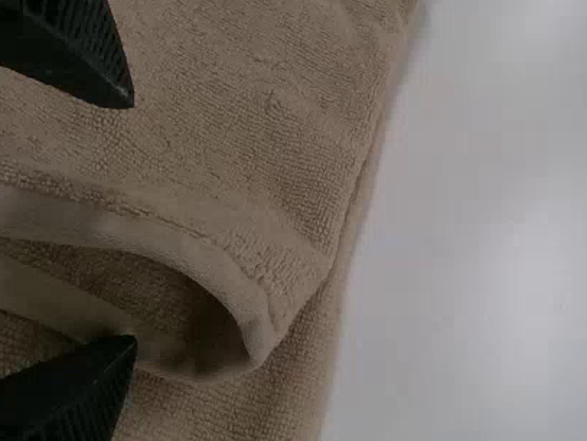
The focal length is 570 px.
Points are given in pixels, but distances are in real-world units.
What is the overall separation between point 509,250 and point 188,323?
17.7 cm

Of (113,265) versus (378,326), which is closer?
(113,265)

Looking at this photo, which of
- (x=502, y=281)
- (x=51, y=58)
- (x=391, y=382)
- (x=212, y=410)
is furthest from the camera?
(x=502, y=281)

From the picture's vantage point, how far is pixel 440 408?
241 millimetres

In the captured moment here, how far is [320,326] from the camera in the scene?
225 mm

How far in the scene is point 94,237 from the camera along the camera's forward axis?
189mm

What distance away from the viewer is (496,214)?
0.986 feet

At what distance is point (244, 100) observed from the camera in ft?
0.824

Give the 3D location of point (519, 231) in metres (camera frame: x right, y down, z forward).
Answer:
(0.124, 0.006, 0.301)

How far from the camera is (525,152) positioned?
0.330 metres

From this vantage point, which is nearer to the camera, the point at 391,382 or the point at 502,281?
the point at 391,382

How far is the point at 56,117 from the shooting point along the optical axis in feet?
0.722

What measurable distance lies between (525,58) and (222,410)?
30.3 centimetres

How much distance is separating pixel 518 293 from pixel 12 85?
9.63 inches

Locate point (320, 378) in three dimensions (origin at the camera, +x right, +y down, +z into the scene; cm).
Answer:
(1.1, 6.1, 21.8)

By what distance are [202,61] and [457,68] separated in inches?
6.54

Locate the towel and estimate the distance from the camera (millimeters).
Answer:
(241, 65), 259 millimeters

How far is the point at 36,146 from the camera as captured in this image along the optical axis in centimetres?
21.1
